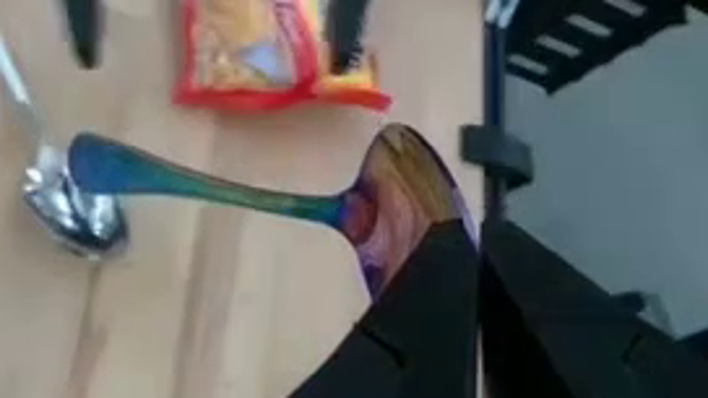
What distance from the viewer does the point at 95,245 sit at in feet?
1.291

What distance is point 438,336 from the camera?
74 mm

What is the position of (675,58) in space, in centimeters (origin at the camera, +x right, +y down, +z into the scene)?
(83.8, -36.5, 213.9)

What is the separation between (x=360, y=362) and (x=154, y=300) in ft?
1.203

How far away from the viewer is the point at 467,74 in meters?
0.575

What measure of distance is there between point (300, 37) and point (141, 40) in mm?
87

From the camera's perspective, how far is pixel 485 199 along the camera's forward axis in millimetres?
548

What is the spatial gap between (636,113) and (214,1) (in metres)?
1.710

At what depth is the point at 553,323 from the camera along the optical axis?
77 millimetres

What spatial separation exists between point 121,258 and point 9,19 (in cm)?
13.5

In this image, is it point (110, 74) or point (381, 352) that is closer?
point (381, 352)

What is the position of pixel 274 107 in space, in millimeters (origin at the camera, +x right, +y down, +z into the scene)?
(-44, -51, 466)

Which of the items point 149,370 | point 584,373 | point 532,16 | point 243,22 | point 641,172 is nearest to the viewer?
point 584,373

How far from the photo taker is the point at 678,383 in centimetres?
6.5

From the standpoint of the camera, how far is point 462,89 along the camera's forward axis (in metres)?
0.567

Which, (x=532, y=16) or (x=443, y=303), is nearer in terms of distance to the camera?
(x=443, y=303)

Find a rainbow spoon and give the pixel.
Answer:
(245,183)

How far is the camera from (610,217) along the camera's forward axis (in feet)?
5.996
